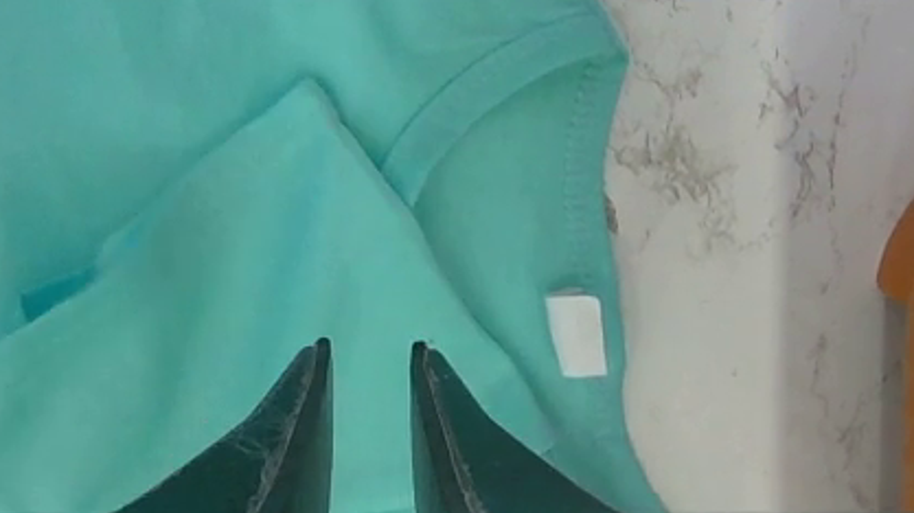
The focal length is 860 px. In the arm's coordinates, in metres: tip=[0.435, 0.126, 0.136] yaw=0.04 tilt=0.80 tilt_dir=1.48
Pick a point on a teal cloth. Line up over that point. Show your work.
Teal cloth: pixel (132, 60)
Going straight down, the gripper lands at: (320, 288)
Error right in the image ≈ -0.054 m
Error up in the image ≈ 0.069 m
Image right, in the arm's axes = (cos(yaw), sin(yaw)) = (cos(0.04), sin(0.04)) = (0.999, 0.040)
Image up, in the arm's axes = (-sin(yaw), cos(yaw)) = (-0.040, 0.999)
Move = error right × image right + error up × image up = -0.054 × (0.999, 0.040) + 0.069 × (-0.040, 0.999) = (-0.057, 0.067) m
New position = tip + move = (0.435, 0.126) + (-0.057, 0.067) = (0.378, 0.193) m
Distance to move = √((-0.057)² + 0.067²) = 0.088 m
Lined up to begin with (within 0.02 m)? 0.088 ≥ 0.02, so no
